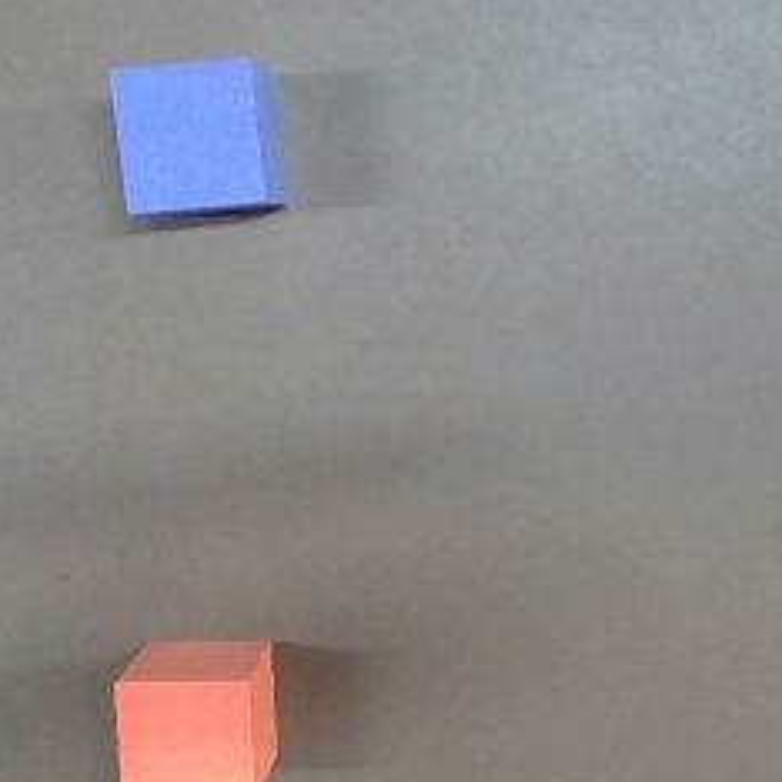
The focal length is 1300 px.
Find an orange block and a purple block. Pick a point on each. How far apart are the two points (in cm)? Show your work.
Orange block: pixel (195, 726), depth ≈ 58.3 cm
Purple block: pixel (195, 142), depth ≈ 53.4 cm
Difference in the image plane ≈ 25.2 cm
Depth difference = 58.3 − 53.4 = 4.9 cm
Distance = √(difference in the image plane² + depth difference²) = √(25.2² + 4.9²) = 25.7 cm
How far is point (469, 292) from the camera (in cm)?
60.2
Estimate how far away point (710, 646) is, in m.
0.630
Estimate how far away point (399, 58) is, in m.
0.583
